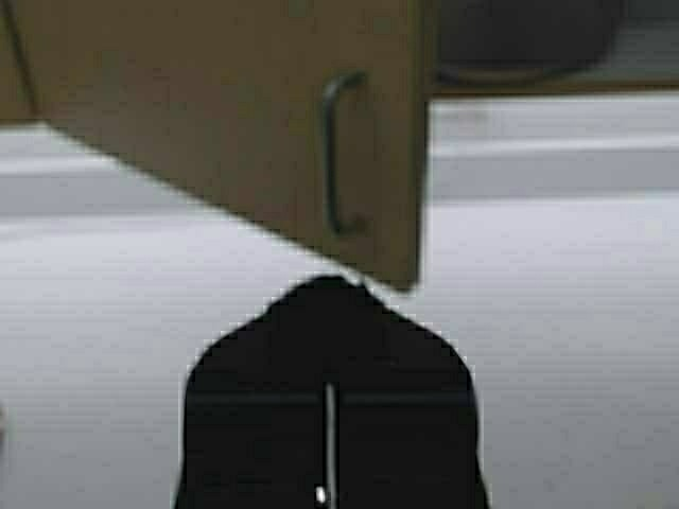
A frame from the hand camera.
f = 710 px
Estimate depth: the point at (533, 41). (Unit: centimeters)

Roughly 60.2 cm

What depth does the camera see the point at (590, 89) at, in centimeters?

Roughly 60.7 cm

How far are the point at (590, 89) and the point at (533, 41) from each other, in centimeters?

Roughly 6.5 cm

